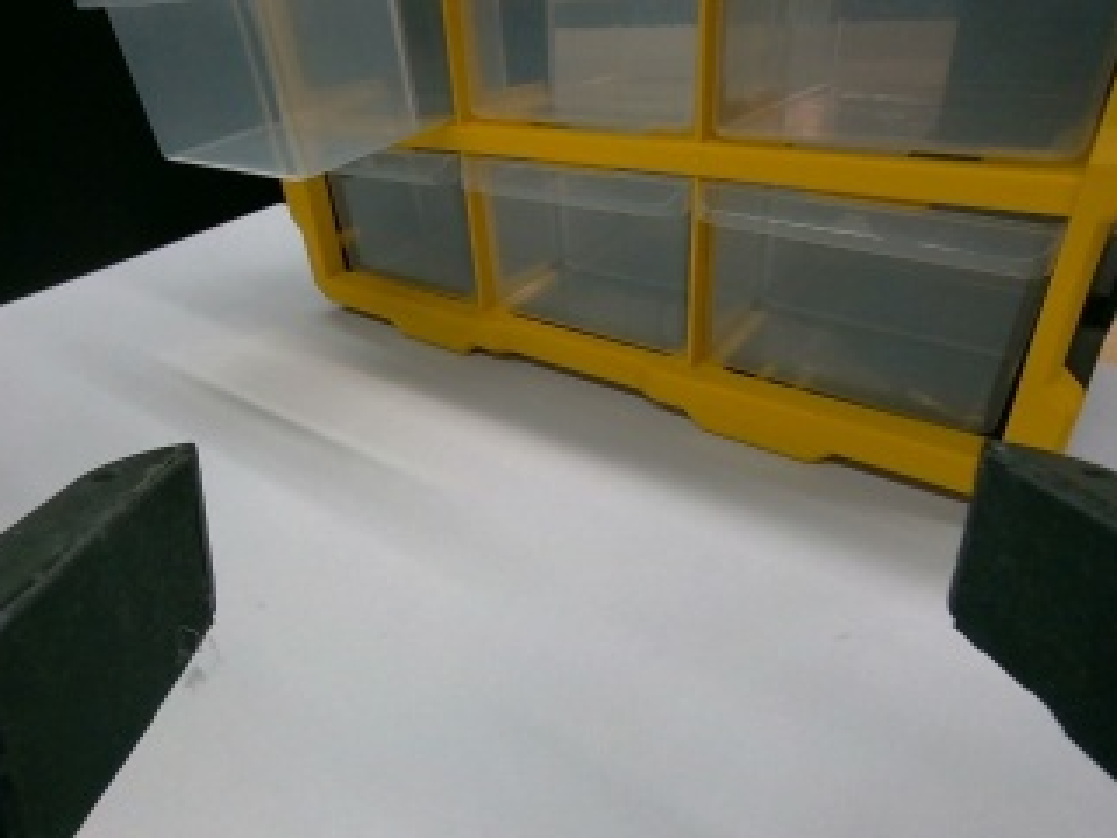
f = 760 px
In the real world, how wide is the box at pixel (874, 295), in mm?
108
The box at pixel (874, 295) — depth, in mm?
271
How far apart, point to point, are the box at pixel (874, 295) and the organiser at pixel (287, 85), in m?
0.236
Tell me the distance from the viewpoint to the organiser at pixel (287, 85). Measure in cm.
29.7
